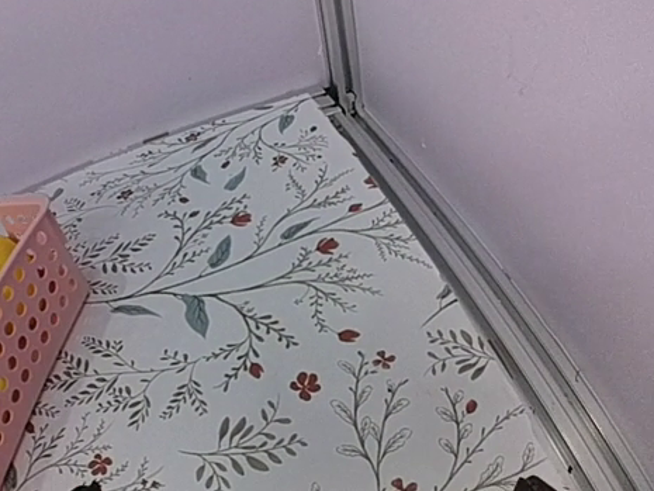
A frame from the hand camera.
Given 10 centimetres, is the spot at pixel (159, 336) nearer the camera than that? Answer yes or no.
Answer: No.
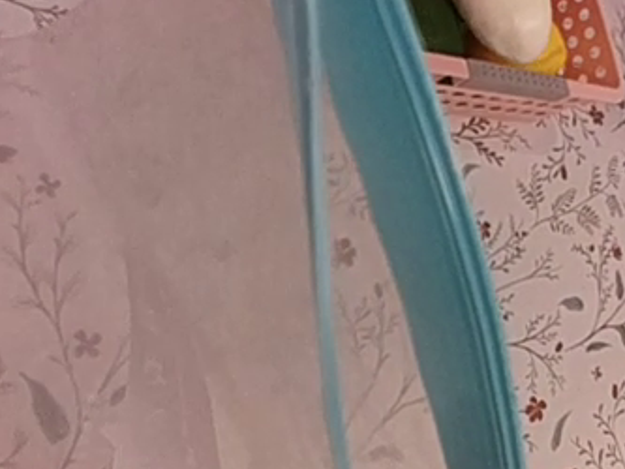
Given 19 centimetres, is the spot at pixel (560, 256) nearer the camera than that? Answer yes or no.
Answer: No.
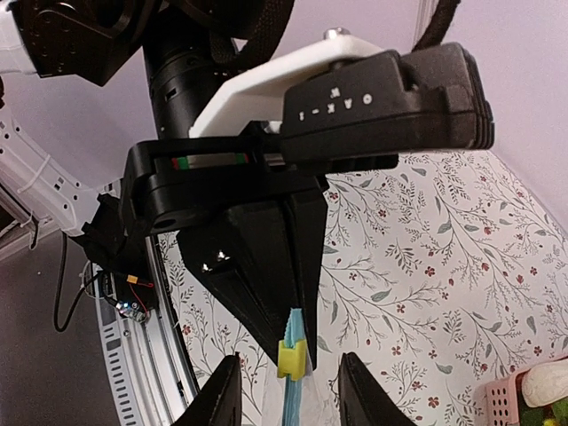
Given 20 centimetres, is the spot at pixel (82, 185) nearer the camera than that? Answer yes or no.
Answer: No.
